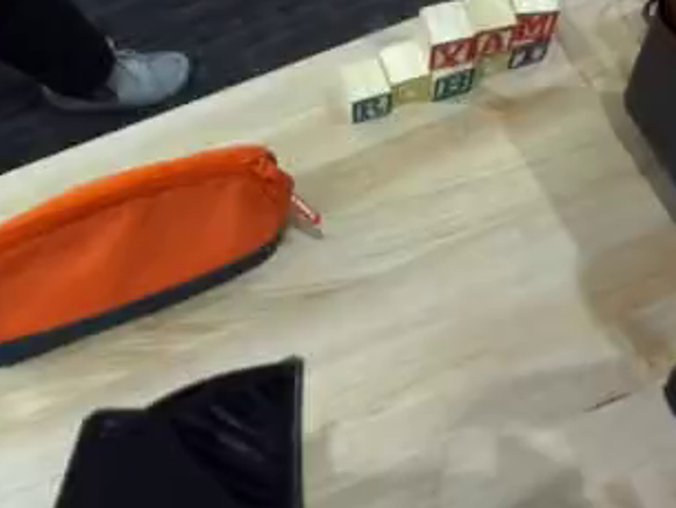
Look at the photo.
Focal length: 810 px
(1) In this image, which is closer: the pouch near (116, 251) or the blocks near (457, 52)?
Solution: pouch
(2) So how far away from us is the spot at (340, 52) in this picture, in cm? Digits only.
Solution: 61.7
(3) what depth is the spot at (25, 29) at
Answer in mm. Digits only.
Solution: 1277
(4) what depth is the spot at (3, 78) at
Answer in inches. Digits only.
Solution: 64.7
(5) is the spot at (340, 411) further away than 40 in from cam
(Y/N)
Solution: N
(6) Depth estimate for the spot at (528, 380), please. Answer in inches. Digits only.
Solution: 20.5
